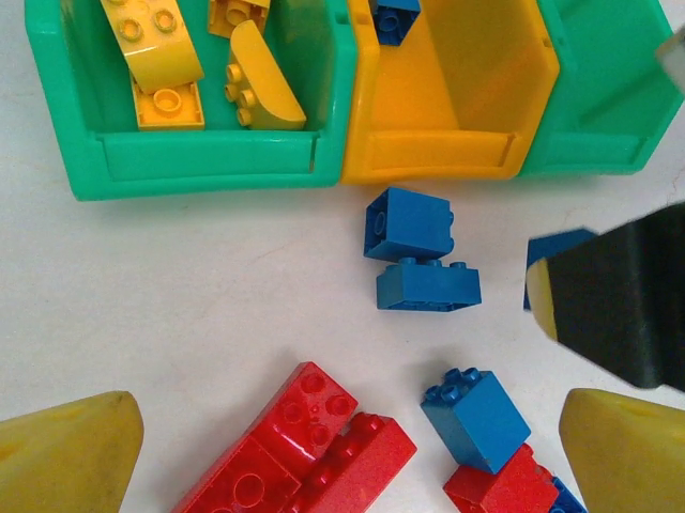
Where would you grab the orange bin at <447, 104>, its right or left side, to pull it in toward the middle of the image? Left.
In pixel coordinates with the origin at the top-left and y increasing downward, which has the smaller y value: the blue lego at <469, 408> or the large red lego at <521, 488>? The blue lego.
